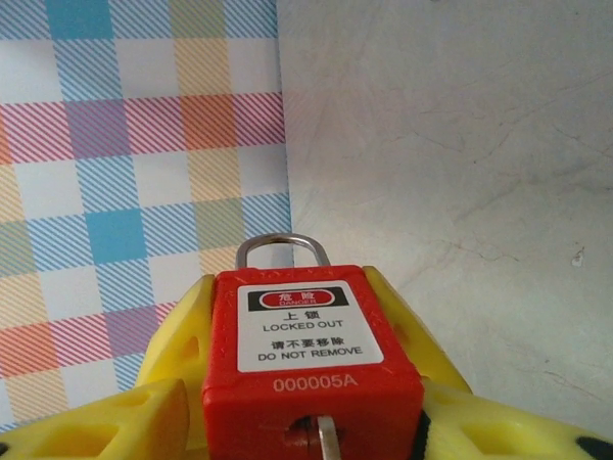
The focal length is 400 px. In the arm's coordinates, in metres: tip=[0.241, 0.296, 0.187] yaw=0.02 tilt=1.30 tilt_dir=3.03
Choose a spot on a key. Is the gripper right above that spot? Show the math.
Key: at (329, 454)
Spot straight below the gripper: right of the picture
Error right in the picture ~ 0.026 m (measured parallel to the ground, though from here the point appears left of the landing spot)
Error up in the picture ~ 0.009 m
Picture right, in the arm's axes = (cos(yaw), sin(yaw)) = (cos(0.02), sin(0.02)) = (1.000, 0.020)
Picture up, in the arm's axes = (-sin(yaw), cos(yaw)) = (-0.020, 1.000)
Move = error right * picture right + error up * picture up = 0.026 * (1.000, 0.020) + 0.009 * (-0.020, 1.000) = (0.026, 0.010) m
Goal = tip + move = (0.241, 0.296) + (0.026, 0.010) = (0.267, 0.306) m
Length of the move = sqrt(0.026**2 + 0.010**2) = 0.028 m
Lined up (within 0.02 m)? 0.028 >= 0.02, so no
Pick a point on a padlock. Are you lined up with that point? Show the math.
Padlock: at (309, 358)
Spot straight below the gripper: right of the picture
Error right in the picture ~ 0.015 m (measured parallel to the ground, though from here the point appears left of the landing spot)
Error up in the picture ~ 0.021 m
Picture right, in the arm's axes = (cos(yaw), sin(yaw)) = (cos(0.02), sin(0.02)) = (1.000, 0.020)
Picture up, in the arm's axes = (-sin(yaw), cos(yaw)) = (-0.020, 1.000)
Move = error right * picture right + error up * picture up = 0.015 * (1.000, 0.020) + 0.021 * (-0.020, 1.000) = (0.015, 0.021) m
Goal = tip + move = (0.241, 0.296) + (0.015, 0.021) = (0.256, 0.317) m
Length of the move = sqrt(0.015**2 + 0.021**2) = 0.026 m
Lined up (within 0.02 m)? 0.026 >= 0.02, so no
